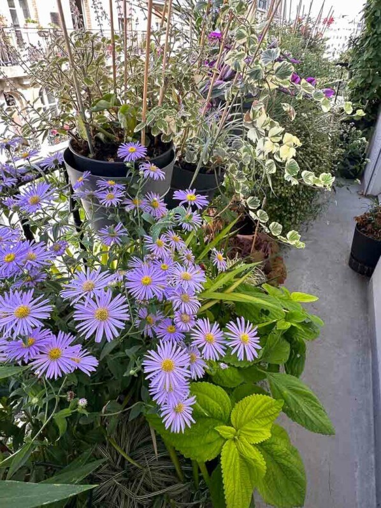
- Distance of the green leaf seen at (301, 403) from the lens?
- It's about 0.586 metres away.
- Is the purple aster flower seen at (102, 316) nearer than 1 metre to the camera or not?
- yes
